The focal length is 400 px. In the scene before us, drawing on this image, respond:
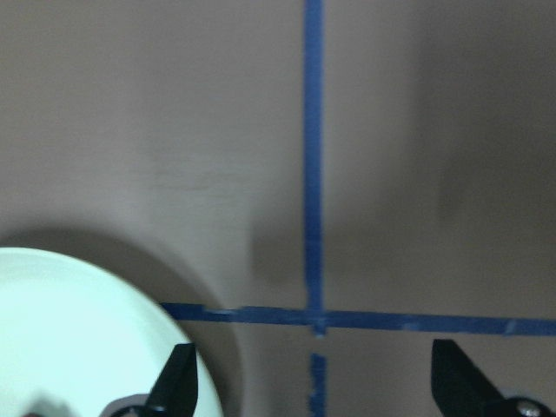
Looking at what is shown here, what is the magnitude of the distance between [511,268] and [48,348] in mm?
262

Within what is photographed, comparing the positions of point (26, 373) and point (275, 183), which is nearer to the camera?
point (275, 183)

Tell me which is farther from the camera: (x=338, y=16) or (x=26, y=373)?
(x=26, y=373)

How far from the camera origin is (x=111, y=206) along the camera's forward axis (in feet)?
0.72

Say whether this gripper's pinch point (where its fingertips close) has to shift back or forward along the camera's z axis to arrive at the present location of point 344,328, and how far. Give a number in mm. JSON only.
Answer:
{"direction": "forward", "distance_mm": 61}

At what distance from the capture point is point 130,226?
0.22 meters

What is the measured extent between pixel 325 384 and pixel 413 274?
80 mm

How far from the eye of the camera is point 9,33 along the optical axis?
0.688ft

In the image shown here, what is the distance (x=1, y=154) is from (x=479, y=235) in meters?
0.26

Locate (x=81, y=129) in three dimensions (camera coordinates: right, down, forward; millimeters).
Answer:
(-108, -42, 215)

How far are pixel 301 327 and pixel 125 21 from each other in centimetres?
18.6

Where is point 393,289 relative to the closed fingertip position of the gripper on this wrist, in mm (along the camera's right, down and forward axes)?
(49, -14, 56)

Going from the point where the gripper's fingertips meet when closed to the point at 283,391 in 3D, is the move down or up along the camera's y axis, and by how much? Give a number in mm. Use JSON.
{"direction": "down", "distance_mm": 47}

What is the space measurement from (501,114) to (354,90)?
7.3cm

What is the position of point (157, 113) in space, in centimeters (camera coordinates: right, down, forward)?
(-6.5, -5.0, 21.1)

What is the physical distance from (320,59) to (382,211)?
3.29 inches

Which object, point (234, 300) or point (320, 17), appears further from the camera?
point (234, 300)

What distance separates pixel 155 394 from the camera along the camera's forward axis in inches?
4.45

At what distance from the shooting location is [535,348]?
0.709 feet

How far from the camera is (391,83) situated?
19.9cm

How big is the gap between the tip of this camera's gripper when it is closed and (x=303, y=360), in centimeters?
7.1

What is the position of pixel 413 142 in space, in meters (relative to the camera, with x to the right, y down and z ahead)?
(0.066, -0.033, 0.203)

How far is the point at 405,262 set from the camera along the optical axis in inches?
8.41

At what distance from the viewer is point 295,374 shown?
228mm

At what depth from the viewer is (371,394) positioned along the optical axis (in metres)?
0.23
